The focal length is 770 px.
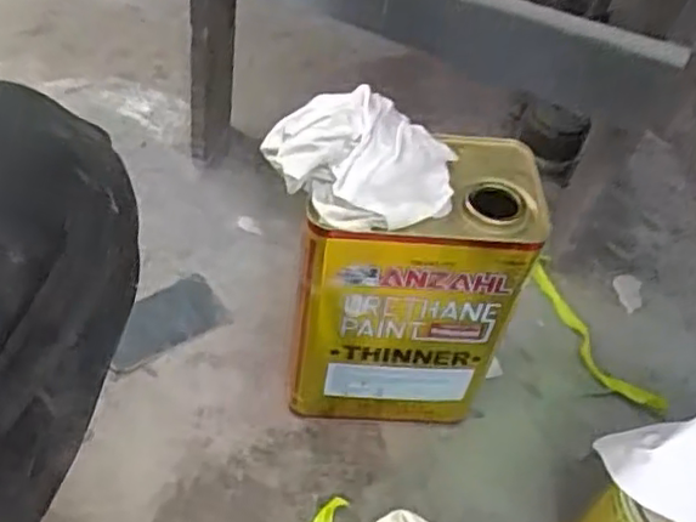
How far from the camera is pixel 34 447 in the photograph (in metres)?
0.42

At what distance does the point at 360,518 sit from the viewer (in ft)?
2.15

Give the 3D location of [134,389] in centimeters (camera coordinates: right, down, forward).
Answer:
(-19.9, 11.9, 70.9)

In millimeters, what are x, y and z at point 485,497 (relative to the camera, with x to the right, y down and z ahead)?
(119, 205, 673)

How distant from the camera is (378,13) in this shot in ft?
2.35

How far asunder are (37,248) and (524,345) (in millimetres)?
611

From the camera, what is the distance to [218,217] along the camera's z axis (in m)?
0.88

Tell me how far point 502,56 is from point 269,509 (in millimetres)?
480

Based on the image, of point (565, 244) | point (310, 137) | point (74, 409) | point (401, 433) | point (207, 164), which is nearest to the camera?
point (74, 409)

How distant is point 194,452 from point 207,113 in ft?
1.42

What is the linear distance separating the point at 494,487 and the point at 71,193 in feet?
1.63

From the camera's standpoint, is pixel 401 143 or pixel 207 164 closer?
pixel 401 143

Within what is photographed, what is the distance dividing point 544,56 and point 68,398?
0.56m

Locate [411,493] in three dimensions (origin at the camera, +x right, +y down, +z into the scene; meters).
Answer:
(0.055, 0.203, 0.676)

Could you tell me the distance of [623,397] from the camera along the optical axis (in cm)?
75.0

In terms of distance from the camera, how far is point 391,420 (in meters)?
0.71

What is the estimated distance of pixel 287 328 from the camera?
30.82 inches

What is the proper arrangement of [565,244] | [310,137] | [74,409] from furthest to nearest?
1. [565,244]
2. [310,137]
3. [74,409]

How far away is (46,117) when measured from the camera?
315 millimetres

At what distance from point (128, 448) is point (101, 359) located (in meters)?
0.29

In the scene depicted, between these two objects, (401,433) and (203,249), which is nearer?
(401,433)

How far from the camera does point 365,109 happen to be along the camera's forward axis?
55.1 cm

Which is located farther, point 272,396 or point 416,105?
point 416,105
